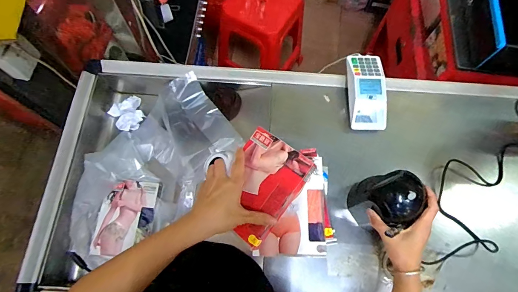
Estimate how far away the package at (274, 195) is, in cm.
48.3
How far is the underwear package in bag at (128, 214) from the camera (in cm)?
65.9
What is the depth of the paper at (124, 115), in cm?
75.5
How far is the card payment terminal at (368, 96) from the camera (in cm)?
69.8
